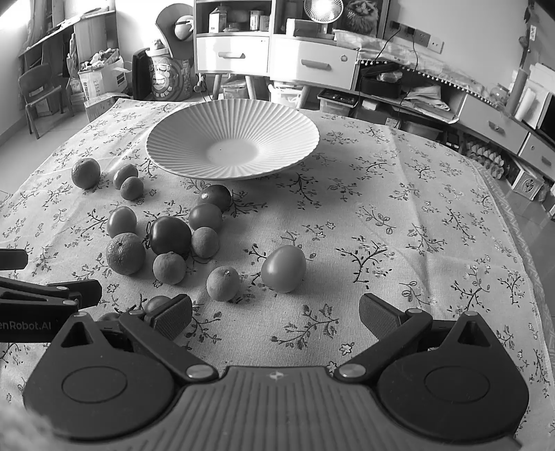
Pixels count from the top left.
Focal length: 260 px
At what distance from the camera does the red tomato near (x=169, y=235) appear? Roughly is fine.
roughly 197 mm

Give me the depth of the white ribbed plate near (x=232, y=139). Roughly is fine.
roughly 333 mm

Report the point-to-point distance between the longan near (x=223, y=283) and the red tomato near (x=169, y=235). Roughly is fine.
roughly 61 mm

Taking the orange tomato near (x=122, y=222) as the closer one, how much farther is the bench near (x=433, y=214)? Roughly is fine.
roughly 53 mm

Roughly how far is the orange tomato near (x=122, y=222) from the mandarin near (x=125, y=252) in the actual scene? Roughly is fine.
roughly 43 mm

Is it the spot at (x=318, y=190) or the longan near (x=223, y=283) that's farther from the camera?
the spot at (x=318, y=190)

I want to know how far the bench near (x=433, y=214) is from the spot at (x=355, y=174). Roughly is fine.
roughly 110 mm

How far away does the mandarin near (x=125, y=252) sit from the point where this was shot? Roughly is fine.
roughly 184 mm

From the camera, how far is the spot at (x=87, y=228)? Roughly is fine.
roughly 228 mm

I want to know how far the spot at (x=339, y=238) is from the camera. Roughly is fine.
roughly 236 mm

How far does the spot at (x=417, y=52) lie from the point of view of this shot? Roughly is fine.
roughly 815 mm

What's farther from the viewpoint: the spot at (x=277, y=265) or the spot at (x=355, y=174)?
the spot at (x=355, y=174)

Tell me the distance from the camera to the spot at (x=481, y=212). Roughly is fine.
roughly 281 mm

